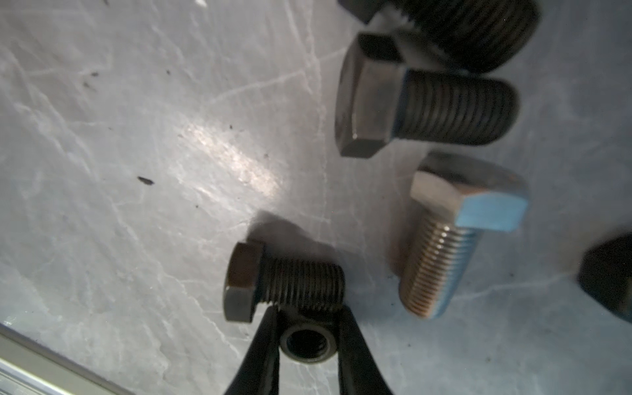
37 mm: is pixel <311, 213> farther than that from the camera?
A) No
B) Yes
B) Yes
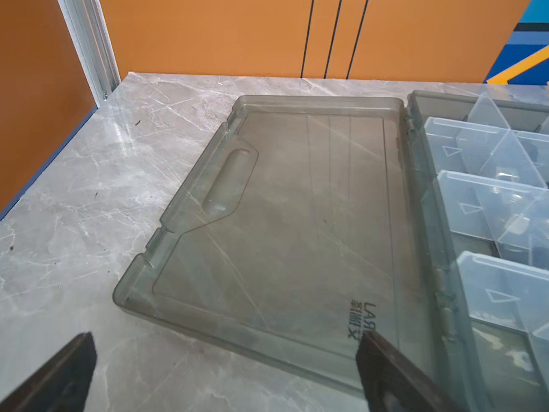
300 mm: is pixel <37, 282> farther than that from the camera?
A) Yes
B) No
B) No
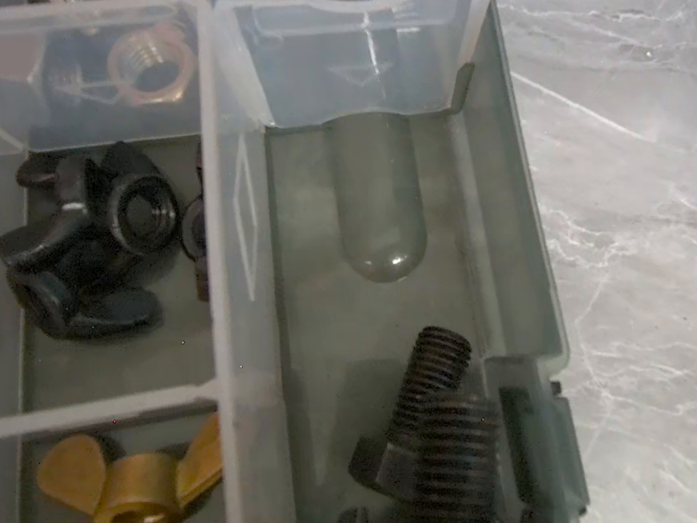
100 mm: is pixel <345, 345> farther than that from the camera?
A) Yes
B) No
A) Yes
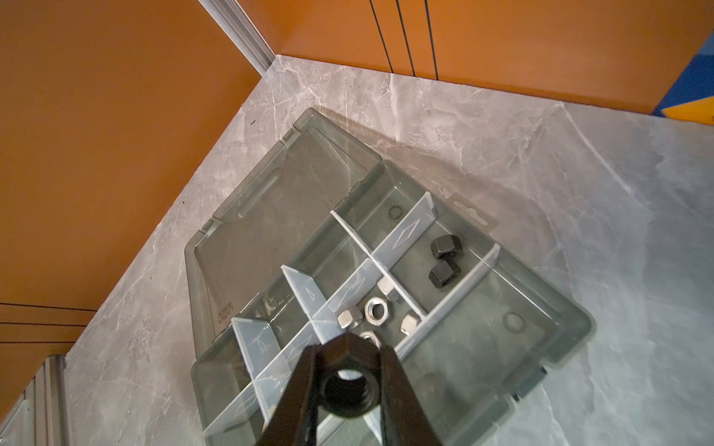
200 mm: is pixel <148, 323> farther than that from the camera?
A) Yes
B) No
A) Yes
